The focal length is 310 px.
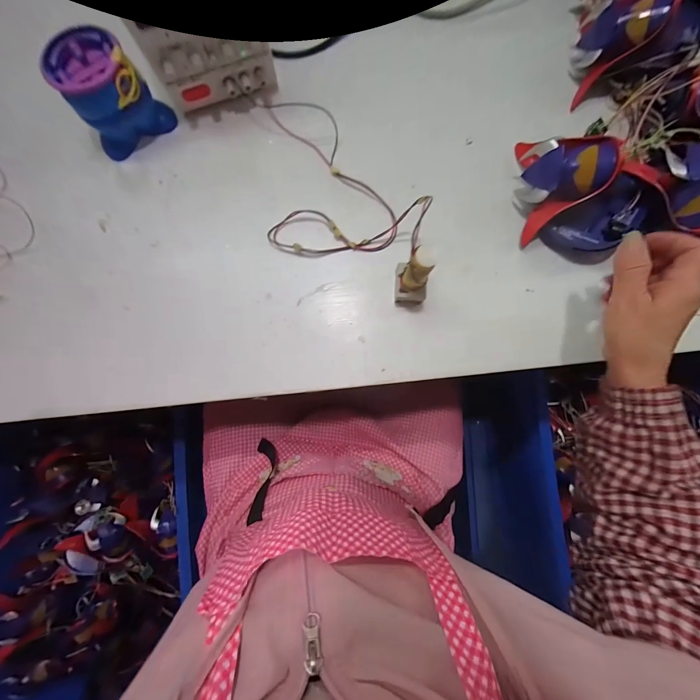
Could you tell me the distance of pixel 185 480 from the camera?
0.582 metres

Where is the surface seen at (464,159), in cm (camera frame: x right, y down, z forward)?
(14.6, -24.1, 39.4)

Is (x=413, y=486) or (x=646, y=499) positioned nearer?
(x=646, y=499)

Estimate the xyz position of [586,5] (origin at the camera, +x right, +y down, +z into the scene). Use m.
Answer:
(0.300, -0.437, 0.393)

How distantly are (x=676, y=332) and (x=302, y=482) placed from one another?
411mm

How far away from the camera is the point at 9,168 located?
36.9 cm

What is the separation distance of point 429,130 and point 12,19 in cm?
55.7

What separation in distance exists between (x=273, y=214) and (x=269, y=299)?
0.346 ft

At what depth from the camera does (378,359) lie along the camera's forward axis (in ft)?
1.199

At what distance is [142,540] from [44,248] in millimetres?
518

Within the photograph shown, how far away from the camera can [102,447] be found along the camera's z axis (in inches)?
22.79

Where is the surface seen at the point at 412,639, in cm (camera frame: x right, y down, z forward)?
(3.8, 17.6, 18.8)

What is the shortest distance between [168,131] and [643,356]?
0.567m

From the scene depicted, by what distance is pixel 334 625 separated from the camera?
0.191m

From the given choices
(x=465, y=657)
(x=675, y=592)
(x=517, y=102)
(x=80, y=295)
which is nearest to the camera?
(x=465, y=657)

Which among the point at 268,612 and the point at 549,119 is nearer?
the point at 268,612

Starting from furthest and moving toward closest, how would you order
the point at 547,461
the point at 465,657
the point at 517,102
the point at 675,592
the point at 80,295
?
the point at 547,461 > the point at 517,102 > the point at 80,295 > the point at 675,592 > the point at 465,657

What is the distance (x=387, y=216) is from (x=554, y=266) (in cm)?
20.7

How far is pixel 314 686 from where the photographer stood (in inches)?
6.76

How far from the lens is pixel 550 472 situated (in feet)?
1.609

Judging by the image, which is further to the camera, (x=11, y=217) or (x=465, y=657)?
(x=11, y=217)

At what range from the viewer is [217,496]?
0.478 metres

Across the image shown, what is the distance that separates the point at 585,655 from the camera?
191 mm
